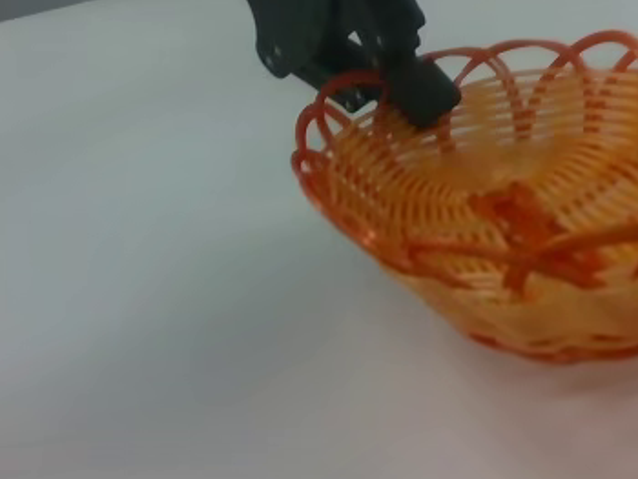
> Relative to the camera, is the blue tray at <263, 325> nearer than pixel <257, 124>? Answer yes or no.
Not found.
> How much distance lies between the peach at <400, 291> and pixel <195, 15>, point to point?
Not in frame.
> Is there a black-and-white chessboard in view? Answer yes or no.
No.
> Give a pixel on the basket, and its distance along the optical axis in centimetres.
<576, 195>, 36.1 centimeters
